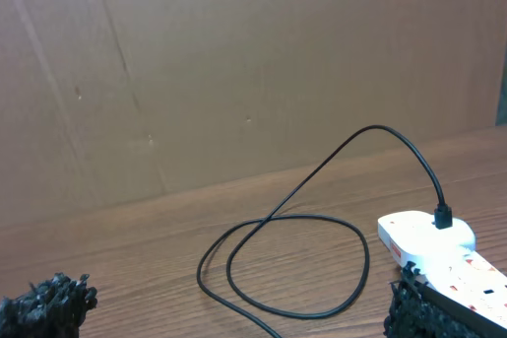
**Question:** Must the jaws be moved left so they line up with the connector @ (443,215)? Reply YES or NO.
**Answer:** NO

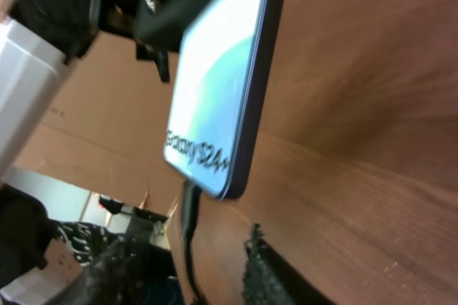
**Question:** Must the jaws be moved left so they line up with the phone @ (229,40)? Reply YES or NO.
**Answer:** NO

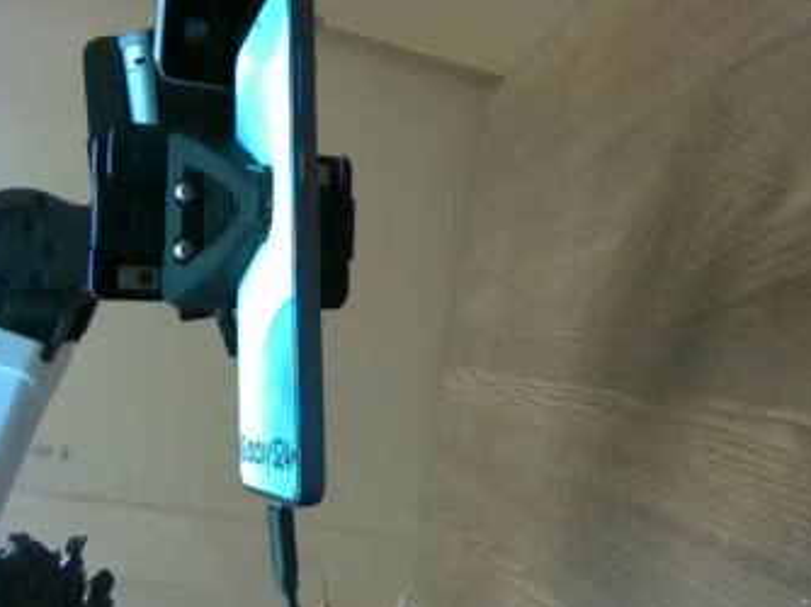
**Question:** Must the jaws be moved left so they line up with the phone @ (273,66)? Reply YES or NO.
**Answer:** YES

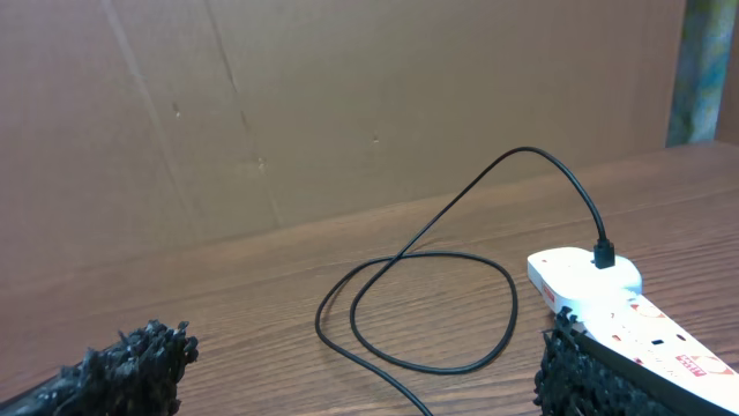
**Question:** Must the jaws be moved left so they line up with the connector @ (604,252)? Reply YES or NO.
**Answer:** NO

